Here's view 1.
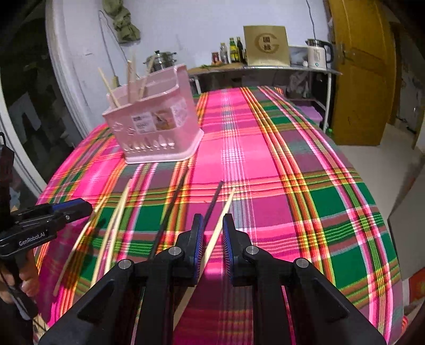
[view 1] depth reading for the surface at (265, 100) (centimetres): 38.5
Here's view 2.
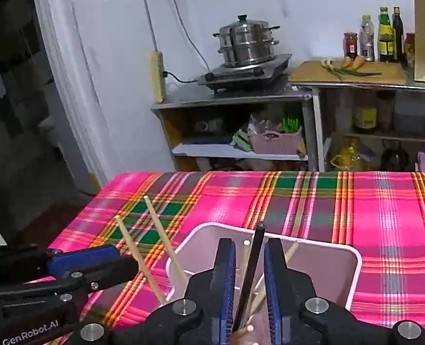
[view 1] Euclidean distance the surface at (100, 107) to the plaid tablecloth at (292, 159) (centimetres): 135.2
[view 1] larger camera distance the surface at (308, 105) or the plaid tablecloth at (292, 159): surface at (308, 105)
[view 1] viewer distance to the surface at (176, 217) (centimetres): 17.4
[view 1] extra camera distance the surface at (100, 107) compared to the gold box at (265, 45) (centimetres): 23.5
